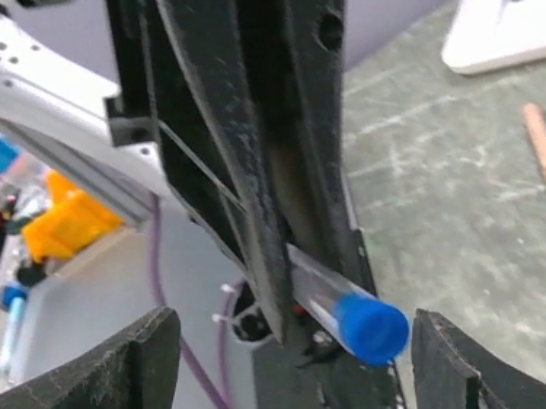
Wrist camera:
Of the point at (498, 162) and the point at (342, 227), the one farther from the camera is the point at (498, 162).
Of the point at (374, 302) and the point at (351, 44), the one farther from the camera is the point at (351, 44).
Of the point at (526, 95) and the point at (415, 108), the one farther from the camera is the point at (415, 108).
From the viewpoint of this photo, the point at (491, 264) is 443 mm away.
